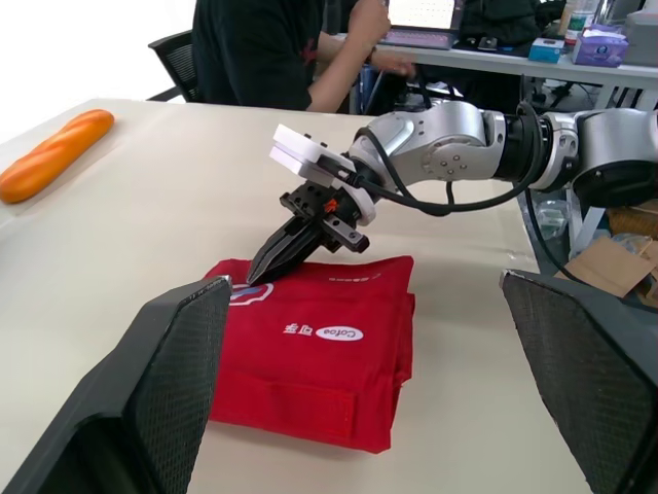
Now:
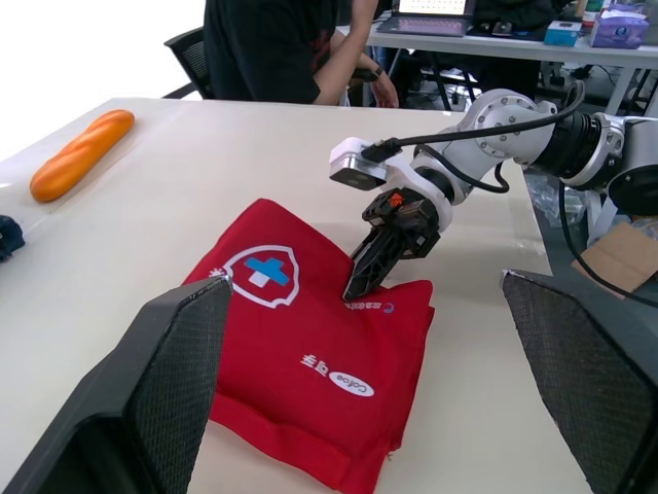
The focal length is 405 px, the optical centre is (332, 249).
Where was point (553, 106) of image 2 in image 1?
moved
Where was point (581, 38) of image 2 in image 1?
[564, 55]
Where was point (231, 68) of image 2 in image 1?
[217, 72]
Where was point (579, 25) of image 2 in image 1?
[562, 42]
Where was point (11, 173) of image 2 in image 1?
out of view
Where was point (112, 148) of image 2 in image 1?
[89, 149]
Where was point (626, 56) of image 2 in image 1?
[605, 73]
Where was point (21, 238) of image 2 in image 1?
out of view
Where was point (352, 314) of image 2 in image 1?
moved
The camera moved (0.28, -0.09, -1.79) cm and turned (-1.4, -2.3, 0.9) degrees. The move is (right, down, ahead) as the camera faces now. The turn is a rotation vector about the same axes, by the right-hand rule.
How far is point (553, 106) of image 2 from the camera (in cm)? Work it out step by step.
In image 1: it moved, so can't triangulate
Depth ≈ 32.8 cm
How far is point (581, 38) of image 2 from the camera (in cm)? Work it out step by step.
In image 1: (564, 55)
Lens distortion: small
Corrected for the turn = (564, 55) rotated by (1.4, 2.3, -0.9) degrees = (586, 34)
Disparity in x = 586 - 581 = 5 px, too small to triangulate
Depth ≈ 117.2 cm
